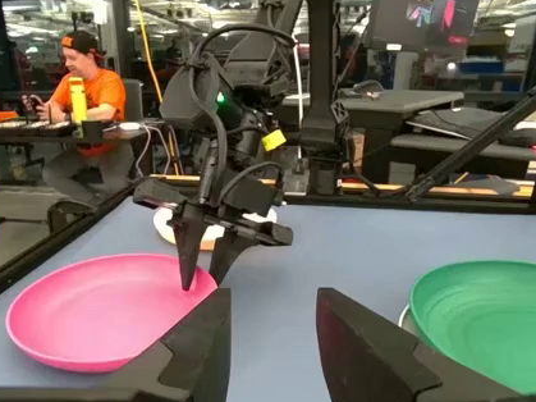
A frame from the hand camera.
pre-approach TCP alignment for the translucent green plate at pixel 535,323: 27.0 cm to the right, 15.5 cm down
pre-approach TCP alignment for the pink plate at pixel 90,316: 15.3 cm to the left, 16.3 cm down
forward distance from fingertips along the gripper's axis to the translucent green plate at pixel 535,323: 23.4 cm
